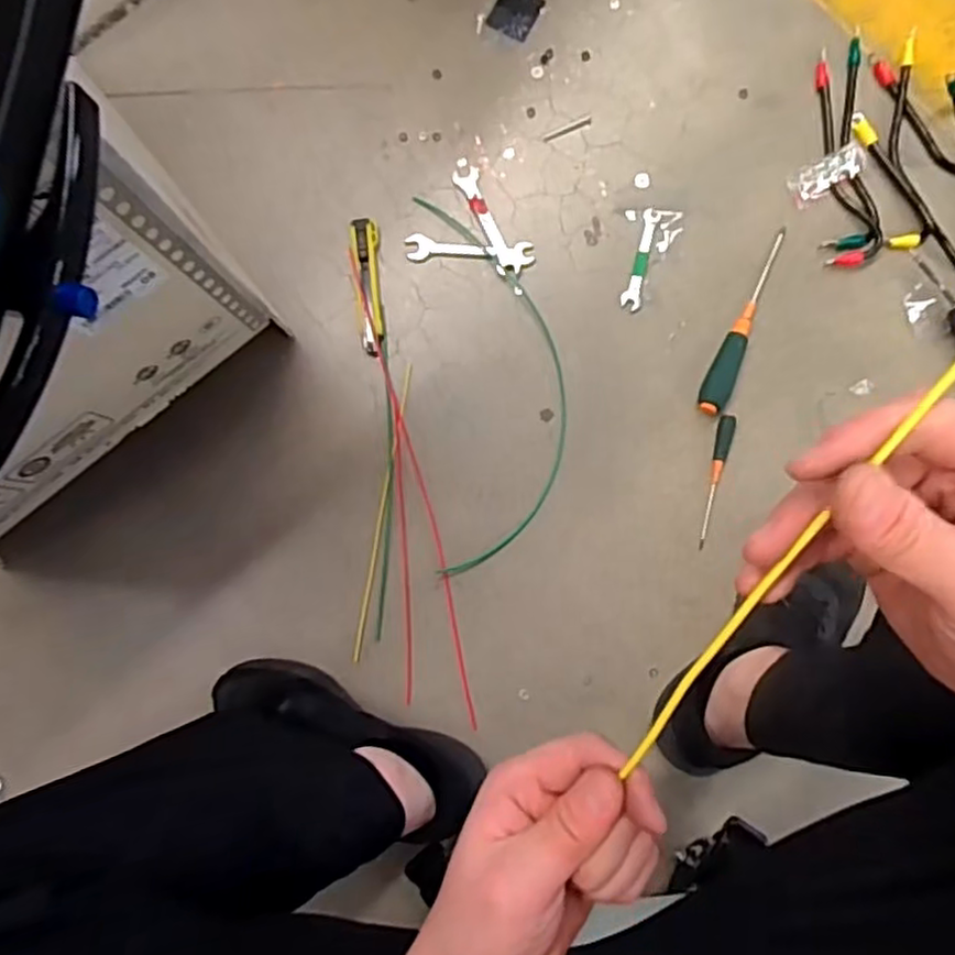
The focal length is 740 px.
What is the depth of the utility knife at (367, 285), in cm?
85.5
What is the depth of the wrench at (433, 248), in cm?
86.2
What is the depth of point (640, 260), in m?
0.846
